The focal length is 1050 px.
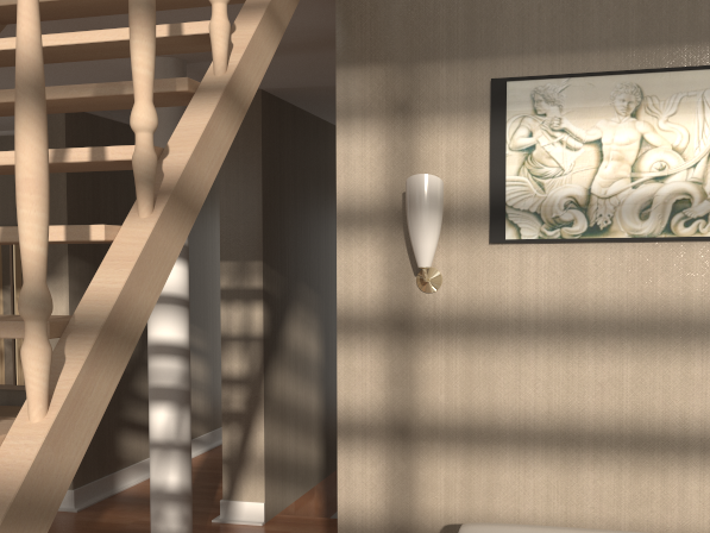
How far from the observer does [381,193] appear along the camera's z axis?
333 cm

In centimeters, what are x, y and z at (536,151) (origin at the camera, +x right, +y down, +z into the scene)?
(53, -34, 320)

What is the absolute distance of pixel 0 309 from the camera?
736 centimetres

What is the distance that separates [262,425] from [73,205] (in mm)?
1726

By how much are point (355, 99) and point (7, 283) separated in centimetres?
474

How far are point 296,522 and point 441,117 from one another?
322cm

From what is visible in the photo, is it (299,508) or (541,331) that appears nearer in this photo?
(541,331)

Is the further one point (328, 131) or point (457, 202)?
point (328, 131)

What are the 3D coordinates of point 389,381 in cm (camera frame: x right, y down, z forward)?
(11, 36, 332)

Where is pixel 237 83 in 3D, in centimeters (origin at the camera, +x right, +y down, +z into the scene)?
(-27, -42, 247)

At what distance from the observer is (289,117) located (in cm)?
631

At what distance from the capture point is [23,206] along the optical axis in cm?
161

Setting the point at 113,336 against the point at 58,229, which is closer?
the point at 113,336

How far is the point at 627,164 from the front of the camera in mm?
3146

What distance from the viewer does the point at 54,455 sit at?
5.30ft

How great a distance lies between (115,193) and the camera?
670 cm

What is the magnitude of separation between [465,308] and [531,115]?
1.98 feet

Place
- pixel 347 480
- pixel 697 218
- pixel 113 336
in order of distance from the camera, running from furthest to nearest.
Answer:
pixel 347 480 > pixel 697 218 > pixel 113 336

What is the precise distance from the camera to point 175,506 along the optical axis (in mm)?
4870

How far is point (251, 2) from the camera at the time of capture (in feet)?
8.92

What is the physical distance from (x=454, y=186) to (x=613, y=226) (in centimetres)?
48

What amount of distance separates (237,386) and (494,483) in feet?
9.19

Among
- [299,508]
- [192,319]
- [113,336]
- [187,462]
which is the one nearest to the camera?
[113,336]
